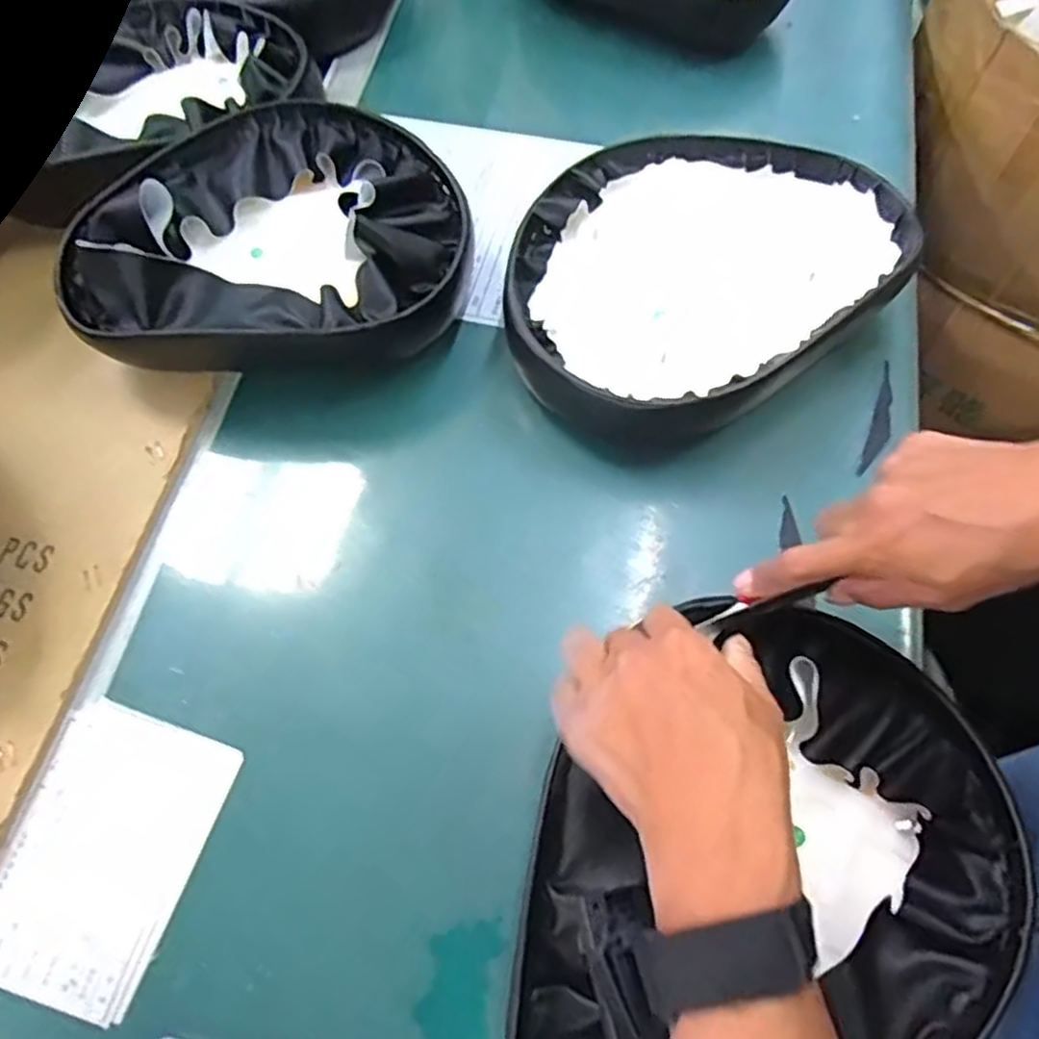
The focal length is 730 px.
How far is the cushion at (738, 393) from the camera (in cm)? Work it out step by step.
Edges: (505, 273), (915, 273)
Actual size ≈ 29.6 cm
Size in pixels = 915 - 505 = 410 px
Distance from the camera = focal length * actual size / size in pixels = 730 * 29.6 / 410 = 52.7 cm
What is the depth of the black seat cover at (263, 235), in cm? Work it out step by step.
Edges: (60, 248), (472, 232)
Actual size ≈ 30.5 cm
Size in pixels = sqrt((472 - 60)^2 + (248 - 232)^2) = 412 px
Distance from the camera = focal length * actual size / size in pixels = 730 * 30.5 / 412 = 54.0 cm
